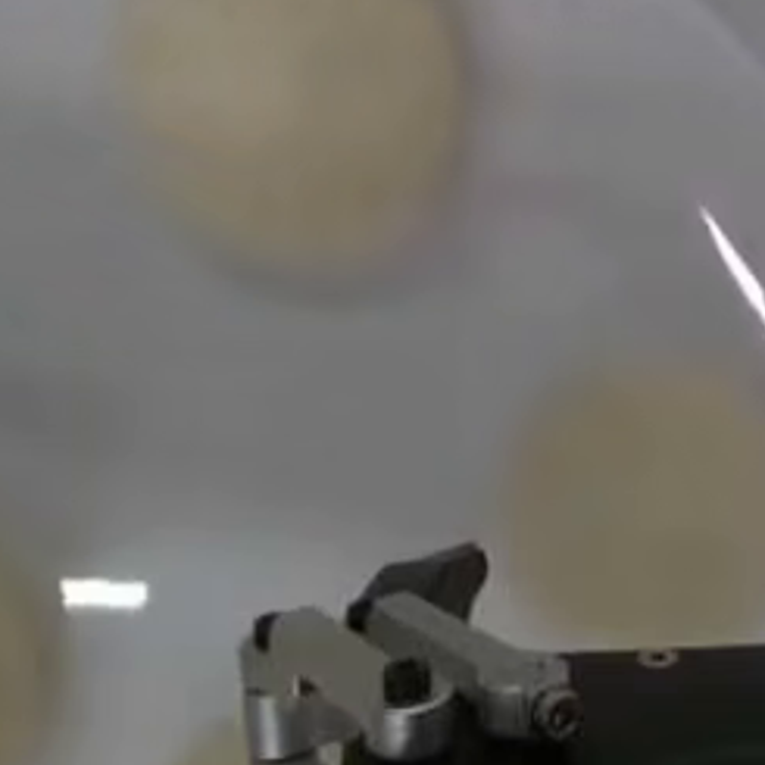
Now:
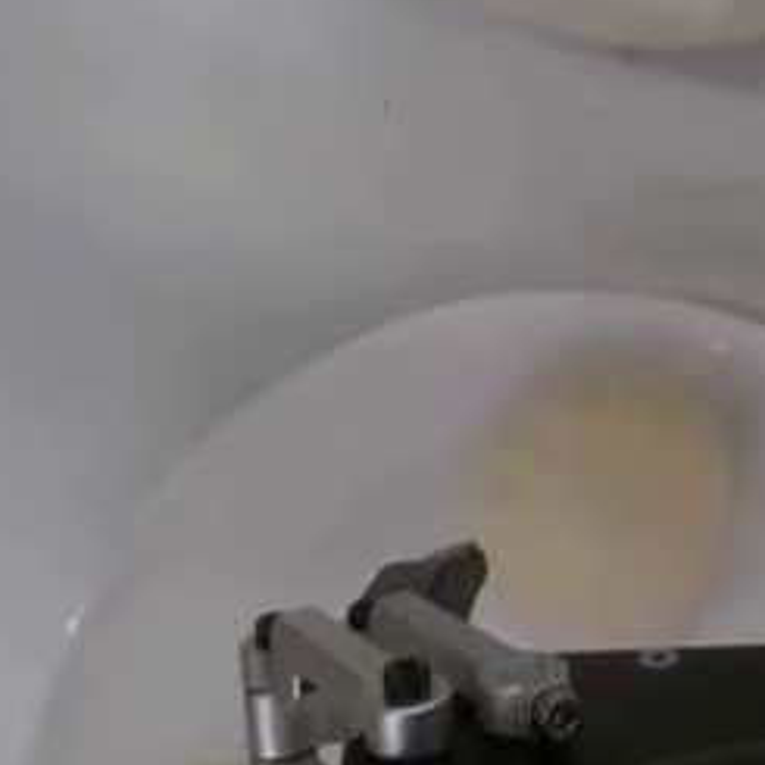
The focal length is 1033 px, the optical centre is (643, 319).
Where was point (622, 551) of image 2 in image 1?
[350, 167]
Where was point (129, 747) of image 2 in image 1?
out of view
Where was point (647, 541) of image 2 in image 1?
[380, 153]
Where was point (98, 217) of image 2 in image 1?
out of view
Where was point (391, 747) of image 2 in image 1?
on the gripper
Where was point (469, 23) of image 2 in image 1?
out of view
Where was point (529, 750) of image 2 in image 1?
on the gripper
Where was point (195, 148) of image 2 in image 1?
out of view
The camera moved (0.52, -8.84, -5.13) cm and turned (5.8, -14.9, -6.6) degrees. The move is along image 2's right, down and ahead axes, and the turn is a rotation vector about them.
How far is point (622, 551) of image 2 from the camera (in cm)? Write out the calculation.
Match in image 1: (350, 167)
Lens distortion: small
Corrected for the turn = (350, 167) rotated by (-5.8, 14.9, 6.6) degrees = (640, 261)
Disparity in y = 261 - 551 = -290 px
Pixels from centre = 261 - 319 = -58 px
Depth = (focal length * move down - pixels from centre * move ahead) / disparity = (1033 * (-8.84) - (-58) * (-5.13)) / (-290) = (-9131.72 - 297.54) / (-290) = -9429.26 / (-290) = 32.5 cm
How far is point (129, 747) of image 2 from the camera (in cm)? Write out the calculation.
Match in image 1: out of view, so can't triangulate
Depth: about 29.7 cm
